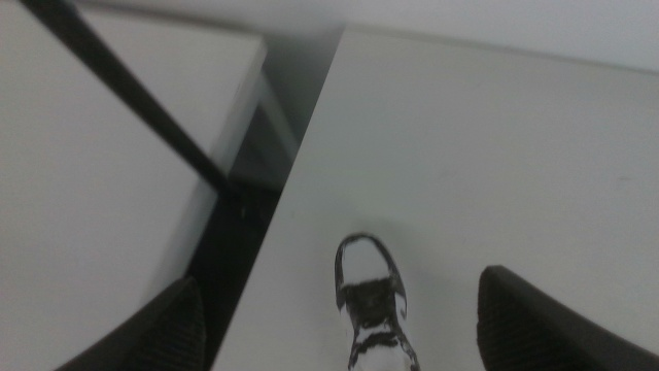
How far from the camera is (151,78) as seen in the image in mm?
531

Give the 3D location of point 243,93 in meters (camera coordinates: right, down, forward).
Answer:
(-0.100, -0.104, 0.511)

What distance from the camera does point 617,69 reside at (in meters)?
0.44

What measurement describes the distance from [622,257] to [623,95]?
155 millimetres

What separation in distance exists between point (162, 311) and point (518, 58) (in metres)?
0.46

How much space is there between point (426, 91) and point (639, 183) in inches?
7.98

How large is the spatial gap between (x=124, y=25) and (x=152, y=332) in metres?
0.58

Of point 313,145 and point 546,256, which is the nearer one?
point 546,256

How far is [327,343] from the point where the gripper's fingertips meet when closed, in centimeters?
27.6

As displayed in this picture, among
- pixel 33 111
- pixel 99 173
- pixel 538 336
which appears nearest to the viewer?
pixel 538 336

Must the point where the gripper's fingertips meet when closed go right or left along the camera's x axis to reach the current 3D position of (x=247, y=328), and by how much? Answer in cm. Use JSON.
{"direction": "left", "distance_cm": 7.7}

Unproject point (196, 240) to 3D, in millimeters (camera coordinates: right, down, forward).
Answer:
(-137, 52, 462)

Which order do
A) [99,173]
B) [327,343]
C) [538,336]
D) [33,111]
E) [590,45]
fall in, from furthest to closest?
[33,111] > [99,173] > [590,45] > [327,343] > [538,336]

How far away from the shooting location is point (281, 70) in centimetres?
63.7

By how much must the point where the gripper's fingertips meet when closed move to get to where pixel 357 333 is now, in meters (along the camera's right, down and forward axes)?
(0.013, 0.075, 0.214)

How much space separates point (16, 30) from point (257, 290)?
19.49 inches

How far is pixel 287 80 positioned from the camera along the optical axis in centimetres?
65.9

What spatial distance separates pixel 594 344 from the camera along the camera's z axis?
79 millimetres

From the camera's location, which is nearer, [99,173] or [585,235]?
[585,235]

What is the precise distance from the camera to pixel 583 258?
0.38 metres

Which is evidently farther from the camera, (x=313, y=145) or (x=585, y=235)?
(x=313, y=145)

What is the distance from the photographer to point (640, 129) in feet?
1.36

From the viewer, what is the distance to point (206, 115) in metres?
0.50

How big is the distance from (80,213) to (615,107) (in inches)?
20.47

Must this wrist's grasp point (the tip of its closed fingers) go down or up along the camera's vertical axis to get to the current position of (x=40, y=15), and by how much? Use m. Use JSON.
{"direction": "up", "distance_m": 0.117}

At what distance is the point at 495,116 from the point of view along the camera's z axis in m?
0.44

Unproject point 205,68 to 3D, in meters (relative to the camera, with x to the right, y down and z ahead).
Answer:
(-0.145, -0.134, 0.524)
